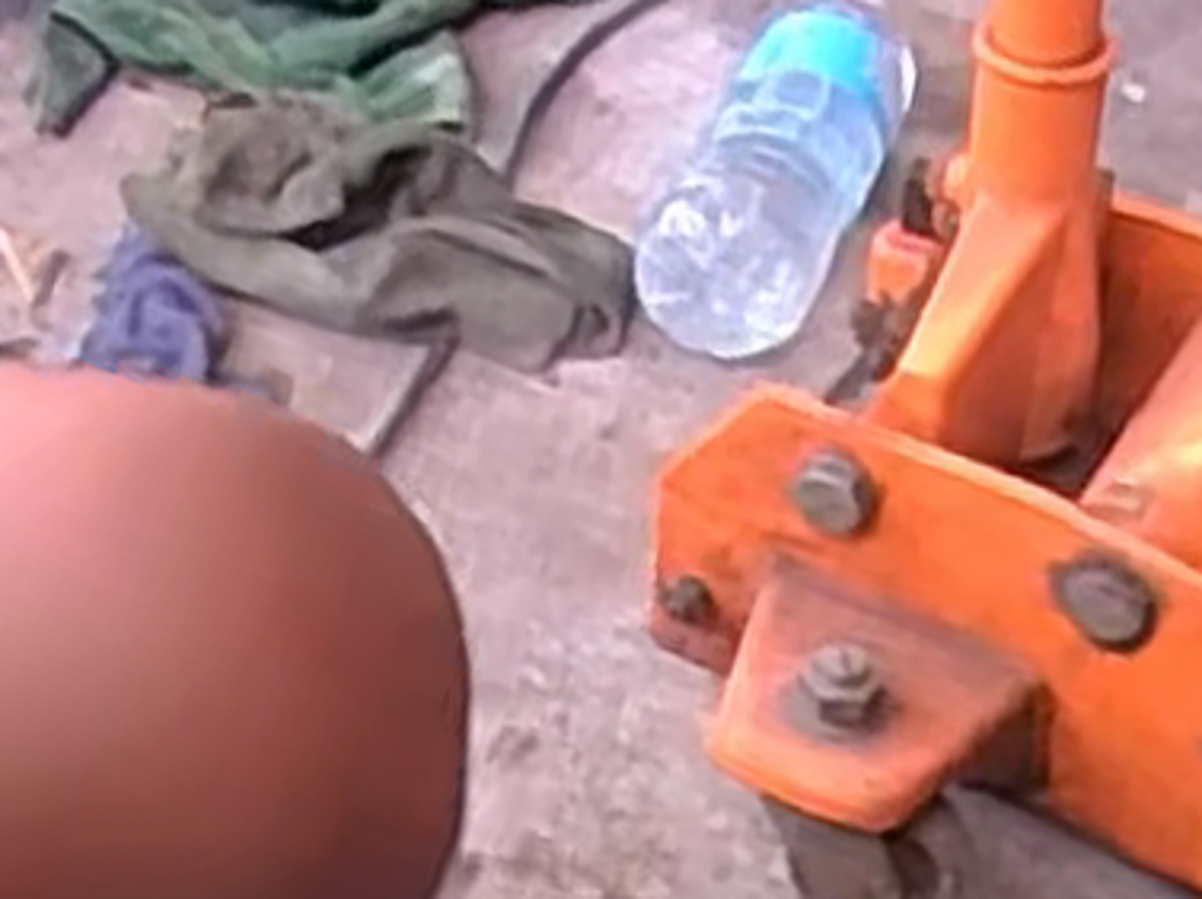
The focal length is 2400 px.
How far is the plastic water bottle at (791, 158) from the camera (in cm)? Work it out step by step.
Endpoints: (864, 8), (685, 352)
Real size ~ 17.8 cm
Size in pixels = sqrt((864 - 685)**2 + (352 - 8)**2) = 388 px
Depth = focal length * real size / size in pixels = 2400 * 17.8 / 388 = 110.1 cm
